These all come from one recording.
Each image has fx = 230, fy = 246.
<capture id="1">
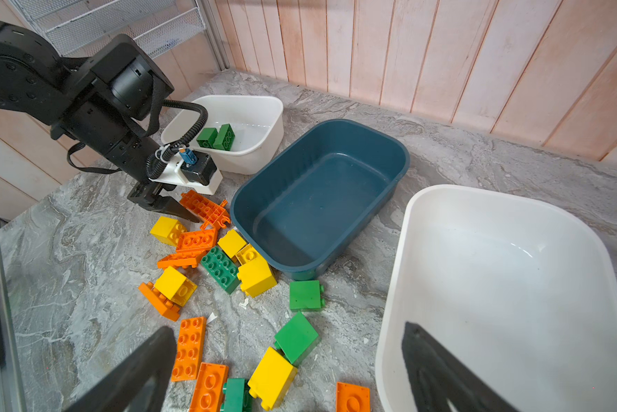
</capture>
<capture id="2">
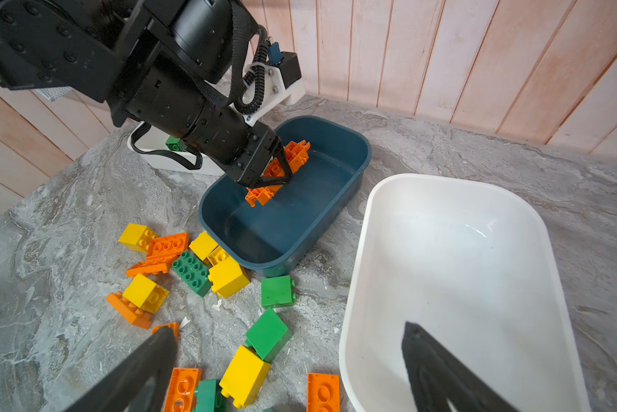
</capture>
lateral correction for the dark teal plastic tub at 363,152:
0.117 meters right.
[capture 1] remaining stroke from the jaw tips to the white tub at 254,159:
0.341 meters.
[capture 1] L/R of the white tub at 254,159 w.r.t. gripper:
Left.
